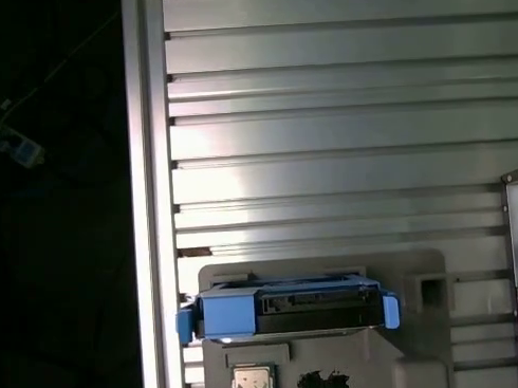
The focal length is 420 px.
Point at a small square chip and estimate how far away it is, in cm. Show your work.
Pixel: (251, 384)
Edges: (232, 386), (275, 386)
Apparent size = 275 − 232 = 43 px
Real size ≈ 3.6 cm
Depth = focal length × real size / apparent size = 420 × 3.6 / 43 = 35.2 cm
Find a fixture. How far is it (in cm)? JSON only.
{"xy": [425, 328], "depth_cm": 36.9}
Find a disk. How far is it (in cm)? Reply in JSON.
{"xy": [289, 309], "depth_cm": 21.9}
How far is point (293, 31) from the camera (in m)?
0.383
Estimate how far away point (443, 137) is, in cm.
38.1
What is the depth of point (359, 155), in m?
0.380
